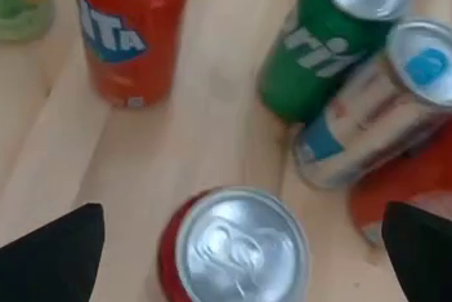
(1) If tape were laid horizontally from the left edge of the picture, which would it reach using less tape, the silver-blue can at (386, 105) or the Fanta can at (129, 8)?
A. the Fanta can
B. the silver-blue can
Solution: A
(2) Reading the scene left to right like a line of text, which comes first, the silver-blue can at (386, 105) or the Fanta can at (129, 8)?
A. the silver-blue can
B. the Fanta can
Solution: B
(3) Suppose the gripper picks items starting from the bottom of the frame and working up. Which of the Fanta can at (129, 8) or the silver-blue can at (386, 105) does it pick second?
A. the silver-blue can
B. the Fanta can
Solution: B
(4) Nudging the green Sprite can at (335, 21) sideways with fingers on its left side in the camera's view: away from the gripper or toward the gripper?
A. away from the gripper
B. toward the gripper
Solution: A
